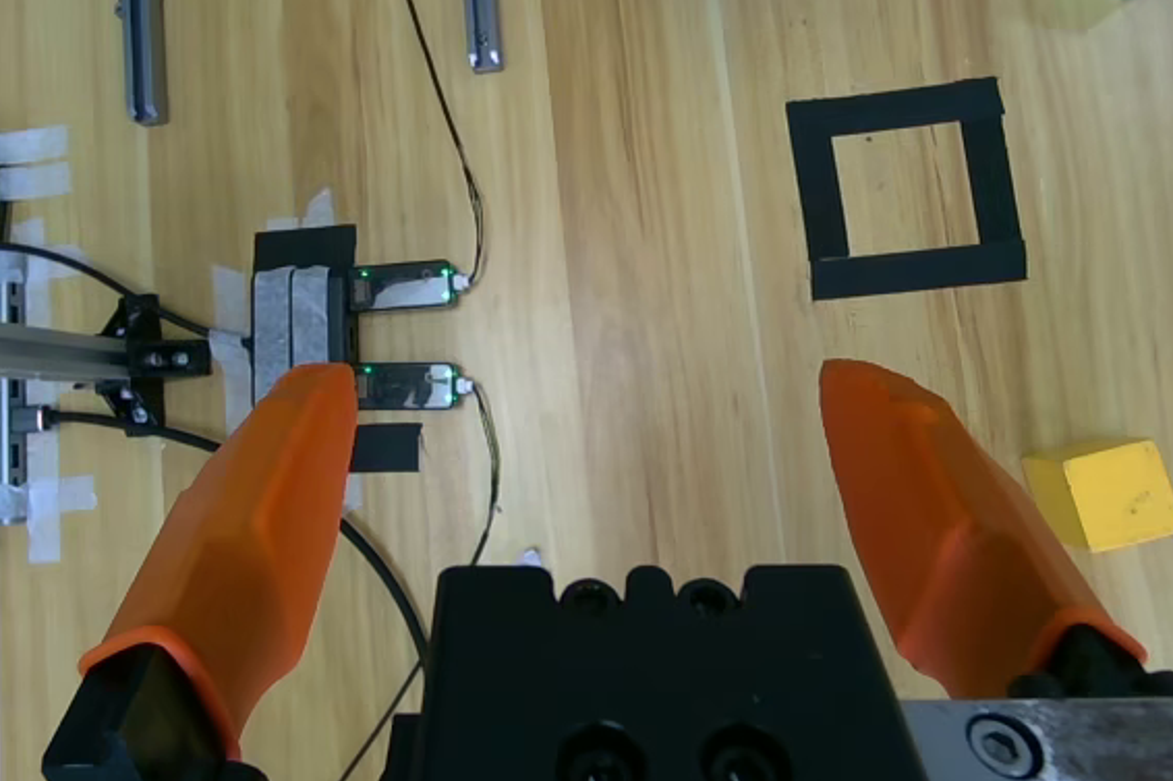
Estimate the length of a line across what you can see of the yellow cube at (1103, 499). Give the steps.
Real size ≈ 4.6 cm
Endpoints: (1091, 441), (1115, 550)
Apparent size = √((1115 - 1091)² + (550 - 441)²) = 112 px
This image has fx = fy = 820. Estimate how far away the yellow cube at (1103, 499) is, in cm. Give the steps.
Depth = focal length · real size / apparent size = 820 · 4.6 / 112 = 33.7 cm
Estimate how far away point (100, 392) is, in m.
0.42
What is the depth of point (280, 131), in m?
0.44
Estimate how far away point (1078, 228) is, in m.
0.39
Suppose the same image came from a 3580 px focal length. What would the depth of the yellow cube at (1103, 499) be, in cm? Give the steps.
Depth = focal length · real size / apparent size = 3580 · 4.6 / 112 = 147.0 cm
